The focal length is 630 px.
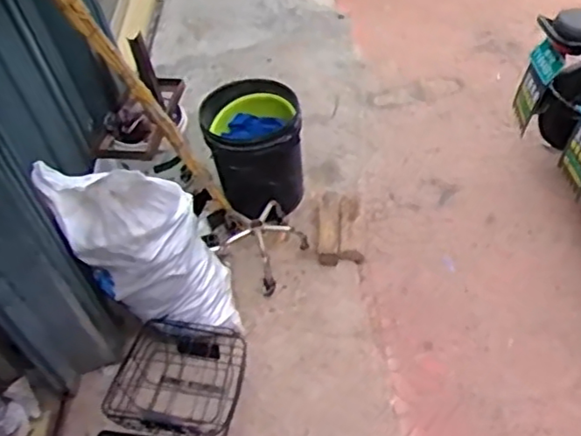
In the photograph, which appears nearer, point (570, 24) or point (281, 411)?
point (281, 411)

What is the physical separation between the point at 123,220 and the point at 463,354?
42.24 inches

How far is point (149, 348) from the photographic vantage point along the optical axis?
1904mm

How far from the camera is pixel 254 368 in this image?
201.4 cm

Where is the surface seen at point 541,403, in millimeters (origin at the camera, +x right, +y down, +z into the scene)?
(721, 532, 1798)

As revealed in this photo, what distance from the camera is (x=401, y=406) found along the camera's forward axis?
181.5 cm

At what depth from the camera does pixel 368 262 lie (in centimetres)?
220.6

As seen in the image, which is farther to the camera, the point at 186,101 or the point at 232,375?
the point at 186,101

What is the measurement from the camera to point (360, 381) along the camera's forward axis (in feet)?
6.167

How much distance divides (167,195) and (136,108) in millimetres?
795

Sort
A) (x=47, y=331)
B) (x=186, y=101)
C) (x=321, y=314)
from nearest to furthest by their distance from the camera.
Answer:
(x=47, y=331) < (x=321, y=314) < (x=186, y=101)

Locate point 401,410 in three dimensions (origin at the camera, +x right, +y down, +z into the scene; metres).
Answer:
(0.319, 0.554, 1.813)

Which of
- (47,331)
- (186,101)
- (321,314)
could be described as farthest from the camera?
(186,101)

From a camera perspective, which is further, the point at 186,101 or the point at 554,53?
the point at 186,101

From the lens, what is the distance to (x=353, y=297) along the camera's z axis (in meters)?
2.106

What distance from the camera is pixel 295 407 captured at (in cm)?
187.2

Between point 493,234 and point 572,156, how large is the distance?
0.399 metres

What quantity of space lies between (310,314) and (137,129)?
2.855 ft

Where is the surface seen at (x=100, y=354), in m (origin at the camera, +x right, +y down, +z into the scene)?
(-0.567, 0.406, 1.896)

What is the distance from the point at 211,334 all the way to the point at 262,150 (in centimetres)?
63.4

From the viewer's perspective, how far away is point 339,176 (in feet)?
8.275

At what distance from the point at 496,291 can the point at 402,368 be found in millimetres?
456

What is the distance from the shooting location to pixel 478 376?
6.063 feet
